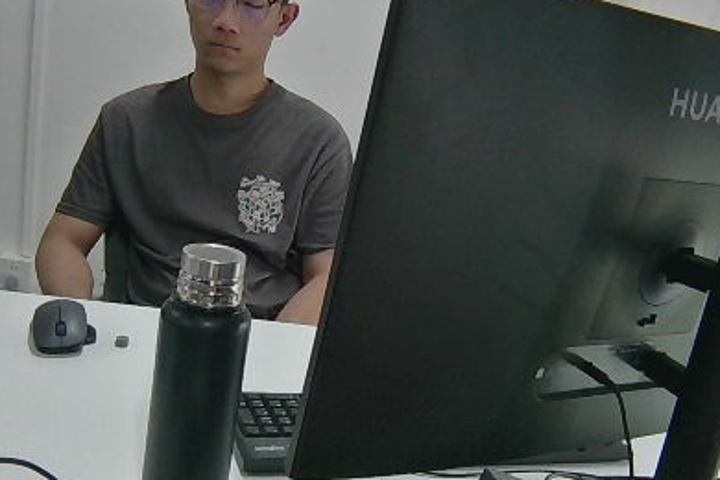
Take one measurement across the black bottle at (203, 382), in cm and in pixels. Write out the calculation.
Physical span ≈ 6.5 cm
Opposite edges: (154, 377), (239, 387)
Span in pixels = √((239 − 154)² + (387 − 377)²) = 86 px
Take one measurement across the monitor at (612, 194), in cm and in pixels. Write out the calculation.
Physical span ≈ 31.8 cm
Opposite edges: (546, 458), (657, 16)
Span in pixels = √((657 − 546)² + (458 − 16)²) = 456 px
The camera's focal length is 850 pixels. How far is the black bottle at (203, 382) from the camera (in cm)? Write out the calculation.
Depth = focal length × physical span / span in pixels = 850 × 6.5 / 86 = 64.2 cm
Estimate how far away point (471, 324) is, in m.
0.54
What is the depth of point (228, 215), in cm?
145.7
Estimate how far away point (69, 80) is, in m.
2.16
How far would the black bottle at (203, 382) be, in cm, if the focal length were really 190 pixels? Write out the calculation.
Depth = focal length × physical span / span in pixels = 190 × 6.5 / 86 = 14.4 cm
